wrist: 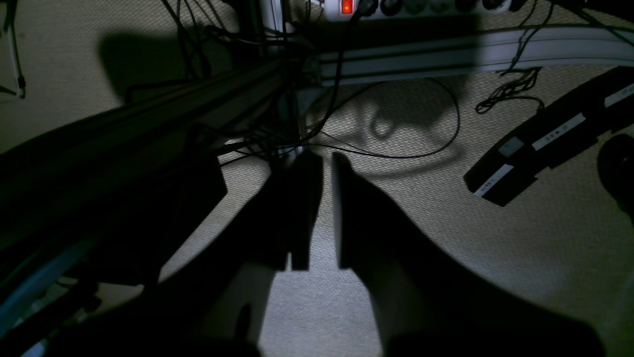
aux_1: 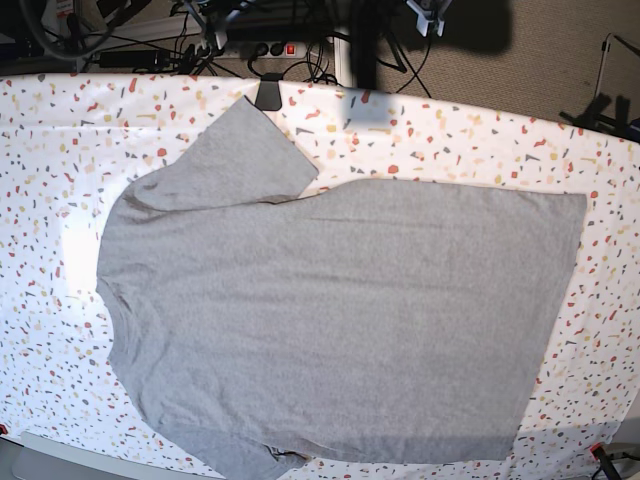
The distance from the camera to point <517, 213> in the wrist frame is 62 cm.
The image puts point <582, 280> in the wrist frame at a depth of 68 cm.
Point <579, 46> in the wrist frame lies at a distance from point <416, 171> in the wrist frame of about 33 cm.
